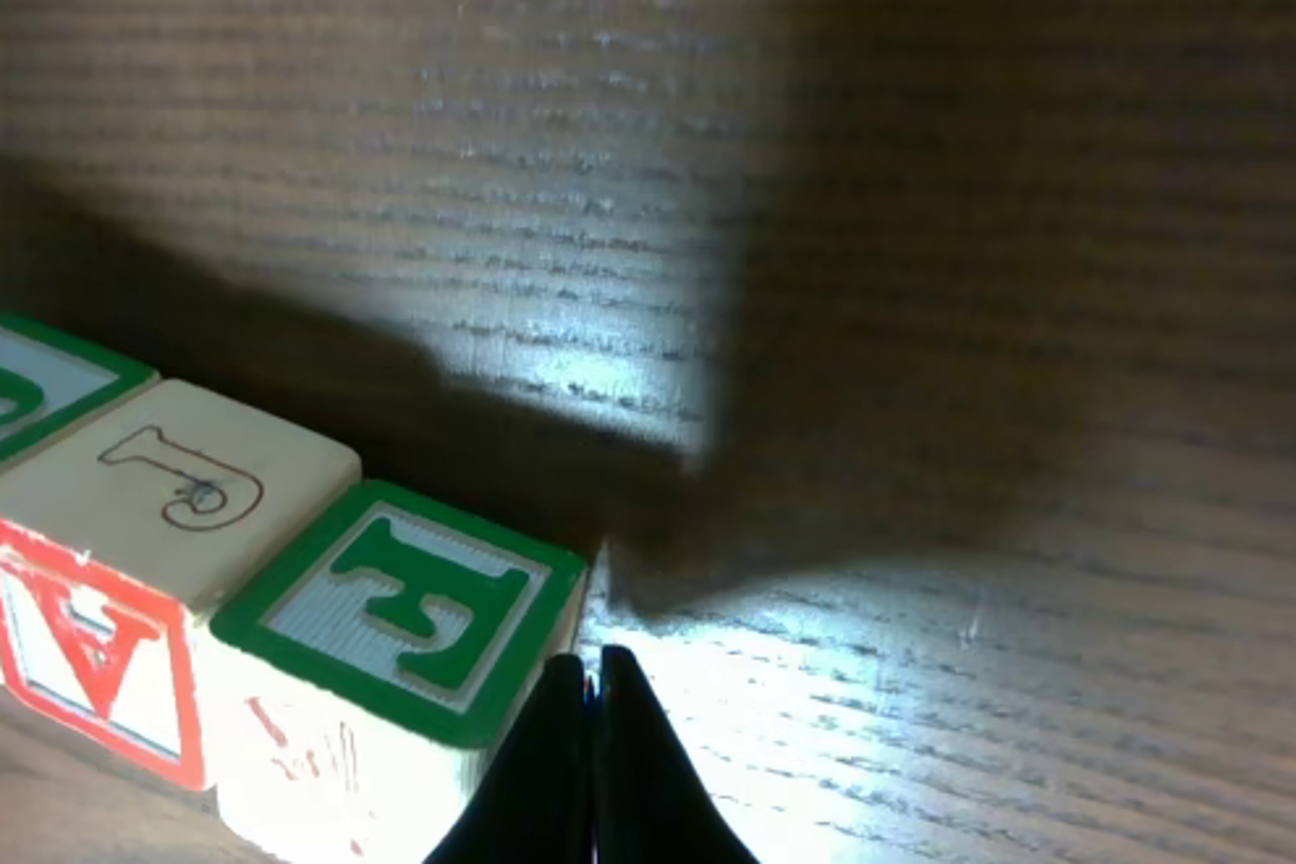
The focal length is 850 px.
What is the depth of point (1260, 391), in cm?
7.6
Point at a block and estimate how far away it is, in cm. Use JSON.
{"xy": [126, 527], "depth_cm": 8.9}
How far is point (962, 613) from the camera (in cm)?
9.2
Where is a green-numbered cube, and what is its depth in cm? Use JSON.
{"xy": [388, 632], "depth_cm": 8.7}
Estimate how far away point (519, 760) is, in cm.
6.8
